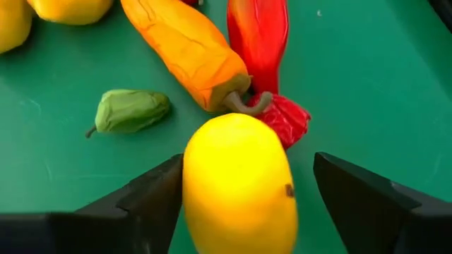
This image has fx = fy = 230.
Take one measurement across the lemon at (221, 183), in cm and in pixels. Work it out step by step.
True span ≈ 4.3 cm
Endpoints: (183, 183), (292, 183)
Span in the image = 292 - 183 = 109 px
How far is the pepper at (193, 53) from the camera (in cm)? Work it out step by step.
True span ≈ 3.3 cm
Endpoints: (170, 72), (220, 32)
Span in the image = √((220 - 170)² + (72 - 32)²) = 64 px
Depth = focal length · true span / span in the image = 230 · 3.3 / 64 = 11.9 cm
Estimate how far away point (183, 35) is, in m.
0.12
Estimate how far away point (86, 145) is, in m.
0.14
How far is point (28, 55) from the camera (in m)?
0.16
